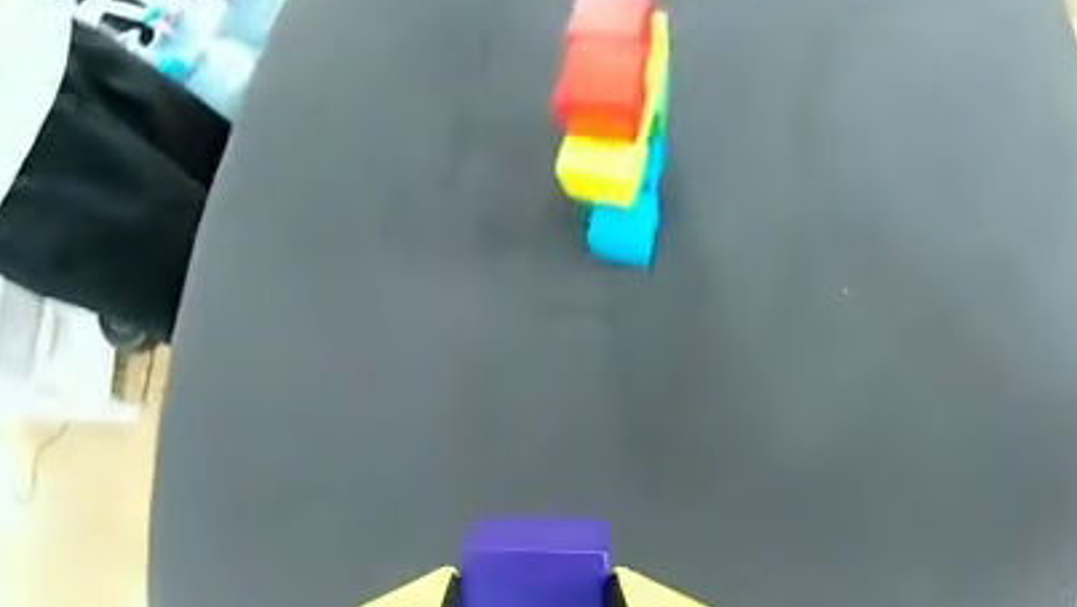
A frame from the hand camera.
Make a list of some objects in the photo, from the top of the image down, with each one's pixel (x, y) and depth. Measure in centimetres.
- red block: [599, 92]; 19.1 cm
- yellow block: [599, 172]; 21.9 cm
- blue block: [618, 236]; 27.4 cm

